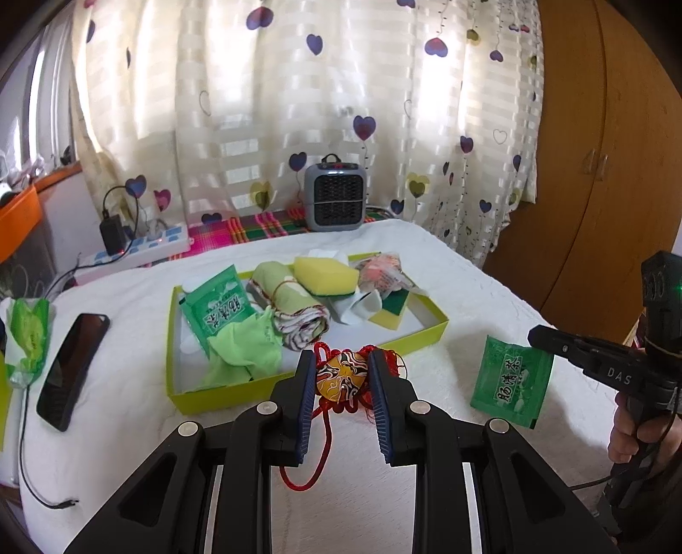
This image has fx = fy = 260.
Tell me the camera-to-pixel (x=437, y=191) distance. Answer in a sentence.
The distance from the camera to pixel (x=437, y=191) is 72.9 cm.
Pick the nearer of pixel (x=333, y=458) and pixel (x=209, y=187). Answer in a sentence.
In this photo, of pixel (x=333, y=458) and pixel (x=209, y=187), the one closer to the camera is pixel (x=333, y=458).
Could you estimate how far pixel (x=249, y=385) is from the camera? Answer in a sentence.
In camera coordinates, pixel (x=249, y=385) has a depth of 18.6 cm.
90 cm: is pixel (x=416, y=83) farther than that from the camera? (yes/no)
No.
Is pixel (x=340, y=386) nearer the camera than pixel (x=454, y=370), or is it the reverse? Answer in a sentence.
Checking pixel (x=340, y=386) against pixel (x=454, y=370), the one with less depth is pixel (x=340, y=386).
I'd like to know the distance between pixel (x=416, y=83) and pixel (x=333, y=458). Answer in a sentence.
A straight line from pixel (x=416, y=83) to pixel (x=333, y=458) would be 70.3 cm long.
